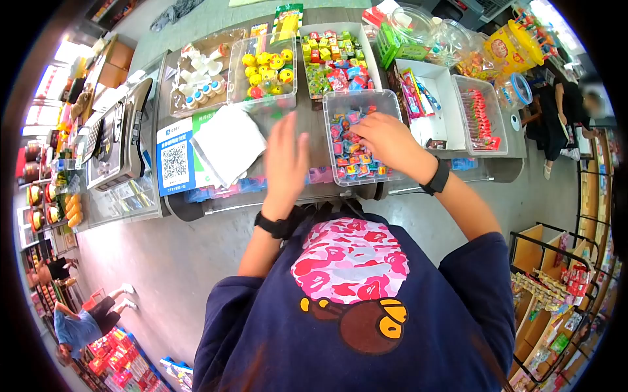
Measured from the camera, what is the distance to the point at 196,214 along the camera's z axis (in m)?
0.65

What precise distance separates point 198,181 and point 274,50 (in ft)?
1.26

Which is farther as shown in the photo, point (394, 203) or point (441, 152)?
point (394, 203)

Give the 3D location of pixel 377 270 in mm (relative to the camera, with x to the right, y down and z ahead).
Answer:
(72, 77, 243)

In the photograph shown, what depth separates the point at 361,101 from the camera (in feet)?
1.28

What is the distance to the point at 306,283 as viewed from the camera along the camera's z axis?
225 mm

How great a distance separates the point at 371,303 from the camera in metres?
0.19

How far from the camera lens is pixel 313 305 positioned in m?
0.20

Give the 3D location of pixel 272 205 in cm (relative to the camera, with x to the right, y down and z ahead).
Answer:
(-8.1, -0.7, 33.1)

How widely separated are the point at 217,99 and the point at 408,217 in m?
1.33

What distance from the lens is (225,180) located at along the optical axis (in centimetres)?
43.3

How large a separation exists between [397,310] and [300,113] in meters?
0.42

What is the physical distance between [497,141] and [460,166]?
0.612 feet

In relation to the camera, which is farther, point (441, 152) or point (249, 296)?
point (441, 152)

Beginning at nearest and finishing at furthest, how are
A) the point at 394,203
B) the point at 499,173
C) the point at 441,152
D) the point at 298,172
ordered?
the point at 298,172, the point at 441,152, the point at 499,173, the point at 394,203

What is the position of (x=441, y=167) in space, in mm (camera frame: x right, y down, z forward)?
(192, -68, 273)

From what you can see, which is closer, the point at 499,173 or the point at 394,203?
the point at 499,173

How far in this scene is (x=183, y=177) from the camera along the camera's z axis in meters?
0.44

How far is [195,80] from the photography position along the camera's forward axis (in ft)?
1.23

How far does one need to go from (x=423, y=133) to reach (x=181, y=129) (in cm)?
62.8

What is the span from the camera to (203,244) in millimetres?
1400

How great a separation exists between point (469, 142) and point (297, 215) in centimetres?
40.9

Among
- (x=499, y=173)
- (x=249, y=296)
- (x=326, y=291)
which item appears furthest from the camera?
(x=499, y=173)
